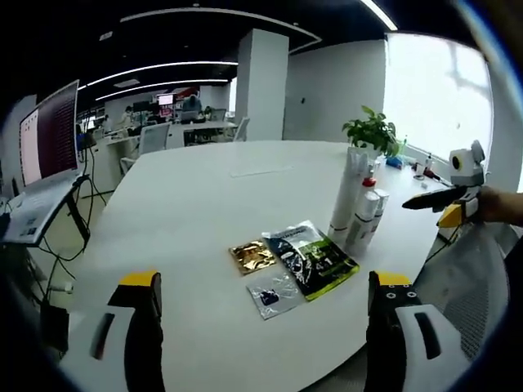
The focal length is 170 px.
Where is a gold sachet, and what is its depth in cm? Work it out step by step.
Pixel: (252, 256)
Endpoints: (235, 262), (268, 250)
Apparent span = sqrt((268 - 235)^2 + (262 - 250)^2) = 35 px
Real span ≈ 6.0 cm
Depth = focal length * real span / apparent span = 170 * 6.0 / 35 = 29.1 cm
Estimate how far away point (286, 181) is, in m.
0.572
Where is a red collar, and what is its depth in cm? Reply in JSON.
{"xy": [368, 183], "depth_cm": 27.6}
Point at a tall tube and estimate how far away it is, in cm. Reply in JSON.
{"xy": [347, 184], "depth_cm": 26.3}
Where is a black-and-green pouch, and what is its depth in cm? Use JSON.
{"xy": [311, 258], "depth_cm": 27.8}
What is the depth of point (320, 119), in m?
2.918
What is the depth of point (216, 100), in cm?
521.3
